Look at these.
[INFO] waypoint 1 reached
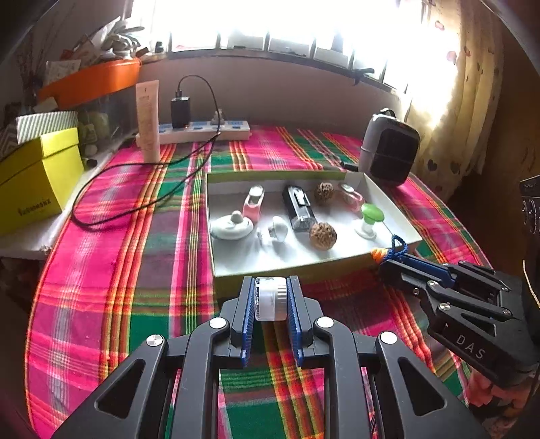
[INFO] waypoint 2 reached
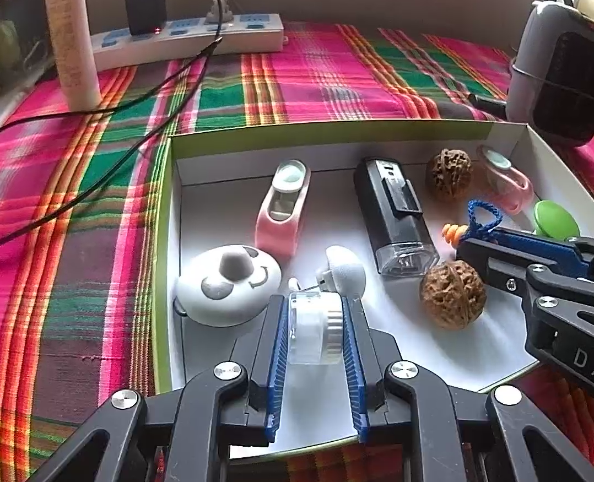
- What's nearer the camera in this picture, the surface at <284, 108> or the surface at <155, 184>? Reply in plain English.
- The surface at <155, 184>.
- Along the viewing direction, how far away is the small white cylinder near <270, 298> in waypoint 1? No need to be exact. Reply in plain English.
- Close to 0.10 meters.
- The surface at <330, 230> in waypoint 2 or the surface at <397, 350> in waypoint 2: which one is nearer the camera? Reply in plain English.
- The surface at <397, 350> in waypoint 2 is the nearer one.
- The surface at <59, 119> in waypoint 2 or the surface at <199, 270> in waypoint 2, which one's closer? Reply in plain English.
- The surface at <199, 270> in waypoint 2 is in front.
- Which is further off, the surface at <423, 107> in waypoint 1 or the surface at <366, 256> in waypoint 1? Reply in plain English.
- That's the surface at <423, 107> in waypoint 1.
